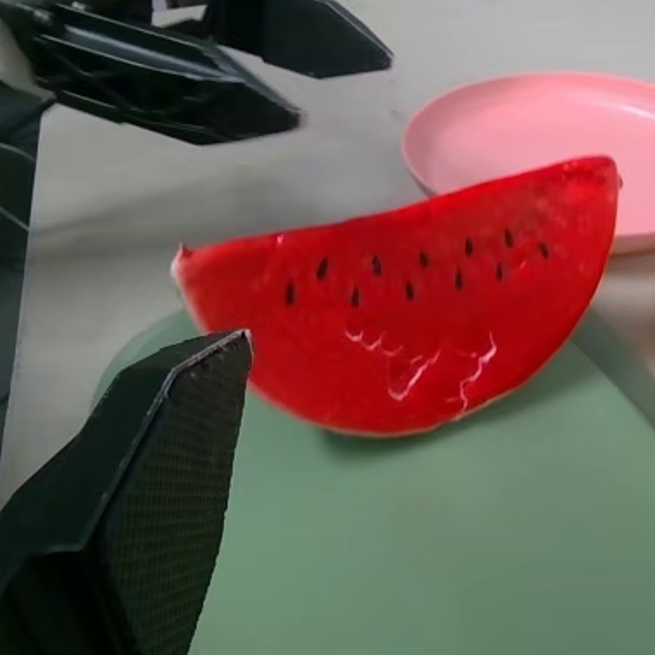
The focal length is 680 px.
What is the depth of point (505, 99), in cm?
46.3
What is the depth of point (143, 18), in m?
0.231
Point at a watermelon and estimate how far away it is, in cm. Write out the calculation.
Location: (399, 319)
Edge pixels: (392, 211), (439, 423)
Apparent size = √((439 − 392)² + (423 − 211)²) = 217 px
Actual size ≈ 7.8 cm
Distance from the camera = focal length × actual size / apparent size = 680 × 7.8 / 217 = 24.4 cm
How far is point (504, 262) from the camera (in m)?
0.246
